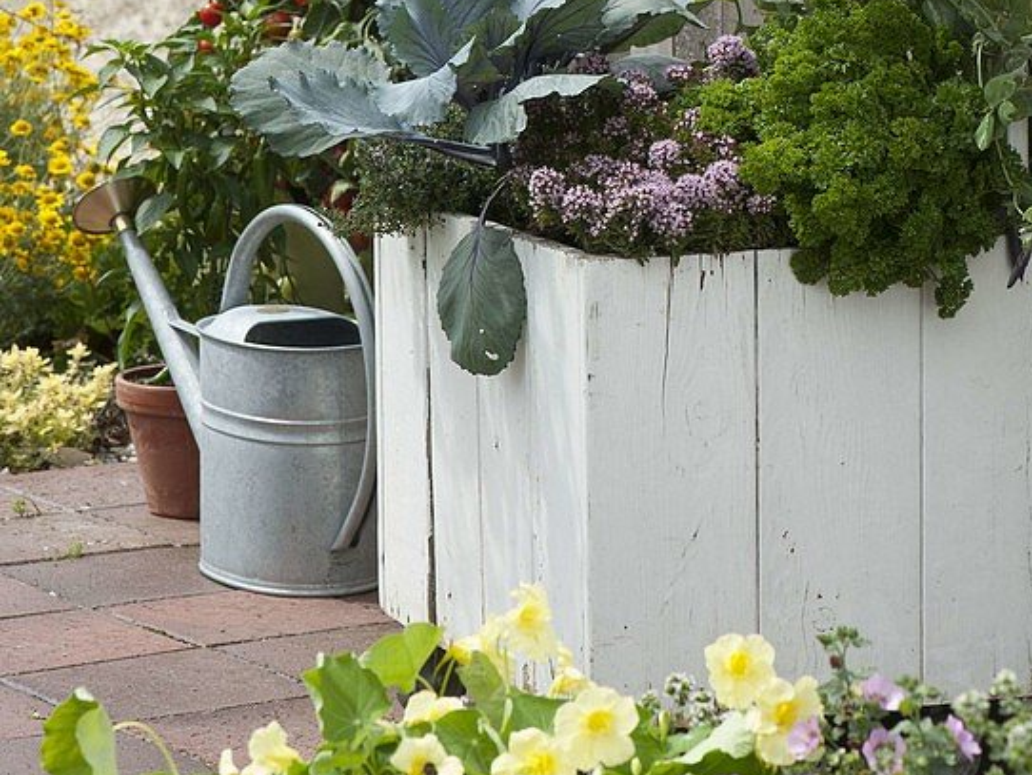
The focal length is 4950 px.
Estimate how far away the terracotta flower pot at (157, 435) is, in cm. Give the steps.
Opposite edges: (143, 366), (188, 522)
Real size ≈ 22.5 cm
Apparent size = sqrt((188 - 143)^2 + (522 - 366)^2) = 162 px
Distance from the camera = focal length * real size / apparent size = 4950 * 22.5 / 162 = 687.5 cm
